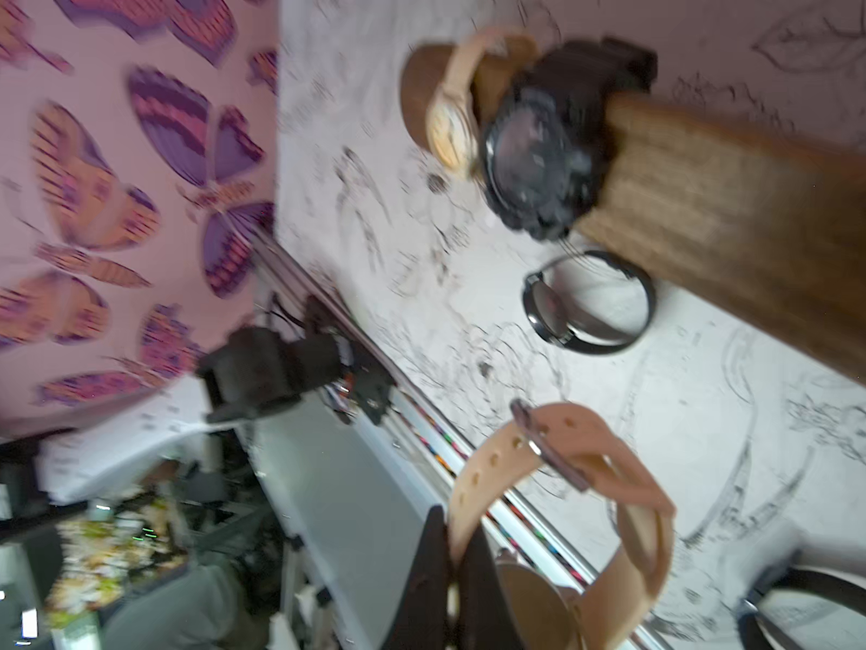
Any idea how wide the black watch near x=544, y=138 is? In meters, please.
0.044 m
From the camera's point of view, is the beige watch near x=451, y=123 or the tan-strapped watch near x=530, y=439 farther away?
the beige watch
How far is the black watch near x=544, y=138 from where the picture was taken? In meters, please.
0.131 m
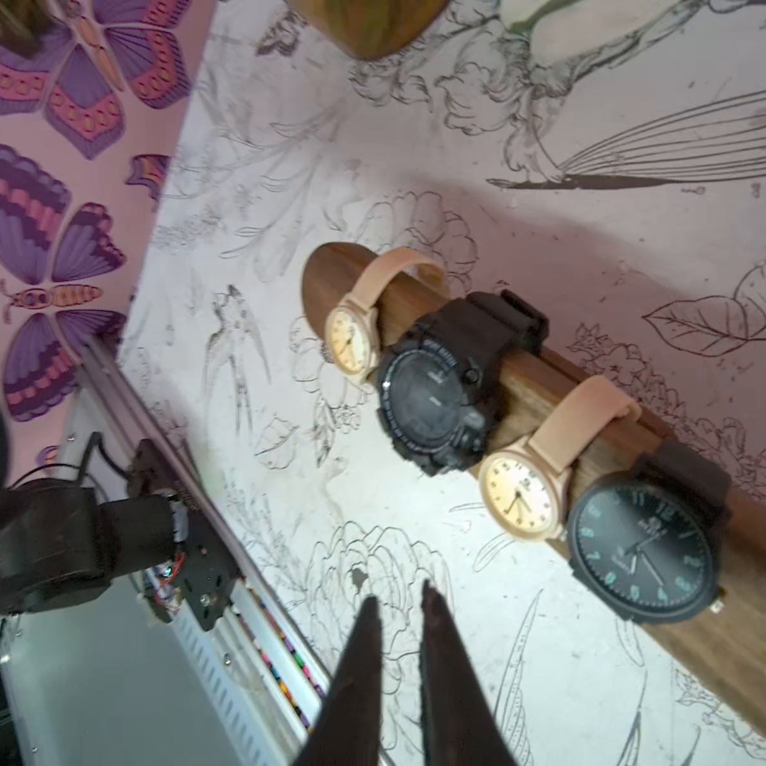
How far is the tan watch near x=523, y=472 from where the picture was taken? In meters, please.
0.149 m
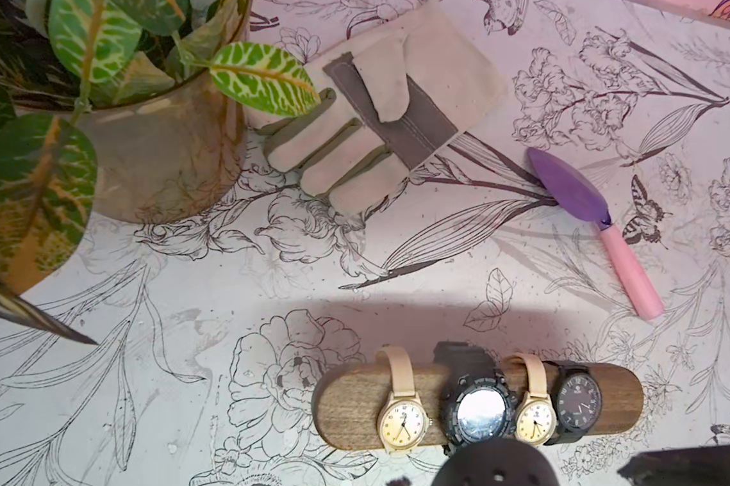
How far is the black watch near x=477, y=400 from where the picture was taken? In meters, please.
0.282 m
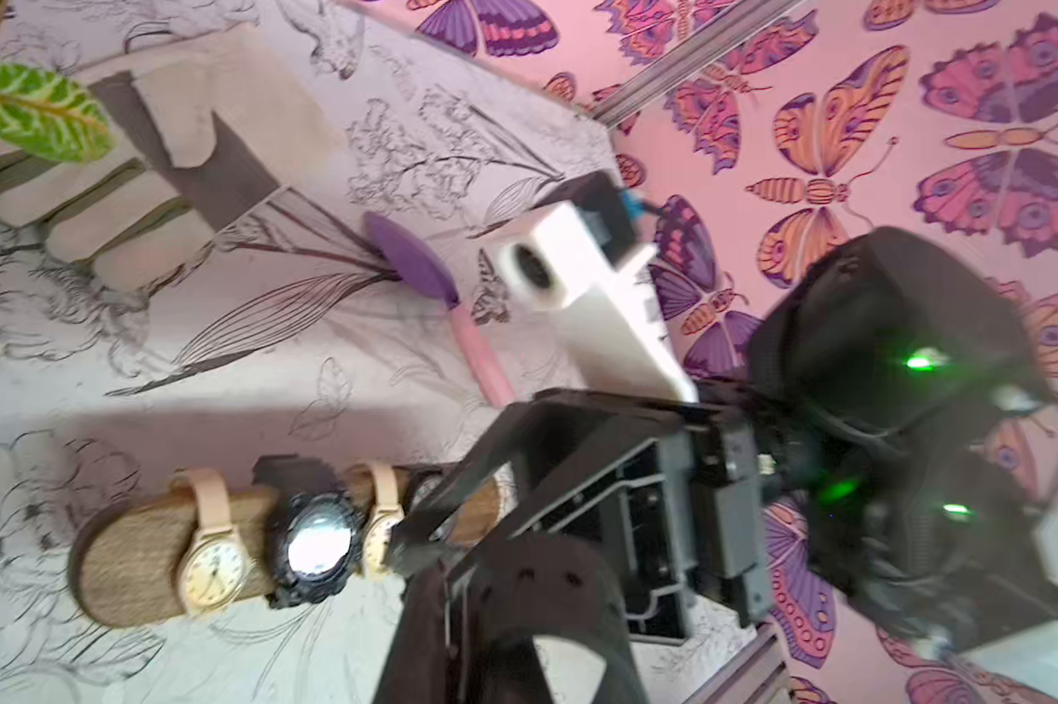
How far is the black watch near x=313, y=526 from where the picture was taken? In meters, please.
0.296 m
